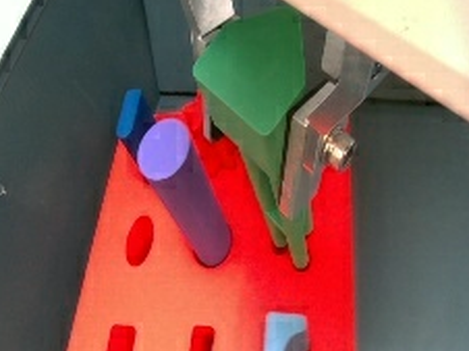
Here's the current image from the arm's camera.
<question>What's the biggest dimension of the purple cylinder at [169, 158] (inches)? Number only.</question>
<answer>3.9</answer>
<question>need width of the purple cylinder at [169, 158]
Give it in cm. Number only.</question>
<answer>3.0</answer>
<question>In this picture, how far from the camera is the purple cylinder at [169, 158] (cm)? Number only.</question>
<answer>18.6</answer>
